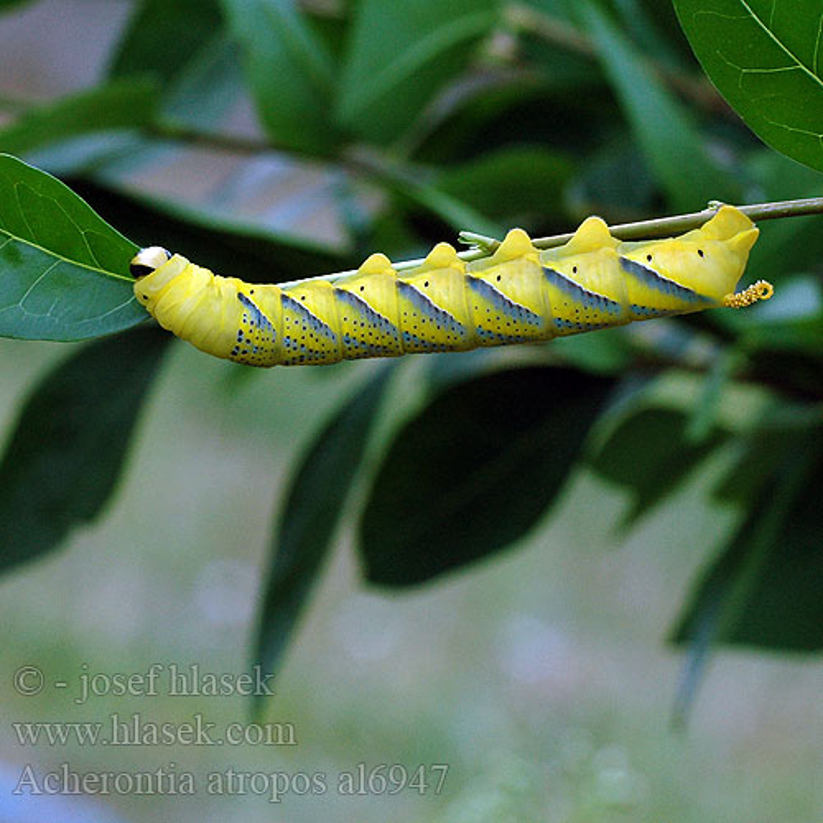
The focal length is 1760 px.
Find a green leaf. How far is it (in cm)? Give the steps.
Location: (313, 516)
Opposite edges: (257, 664), (382, 367)
Apparent size = sqrt((382 - 257)^2 + (664 - 367)^2) = 322 px
True size: about 6.8 cm
Depth = focal length * true size / apparent size = 1760 * 6.8 / 322 = 37.2 cm
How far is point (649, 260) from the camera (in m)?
0.244
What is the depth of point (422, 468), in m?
0.372
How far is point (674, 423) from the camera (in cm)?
40.8
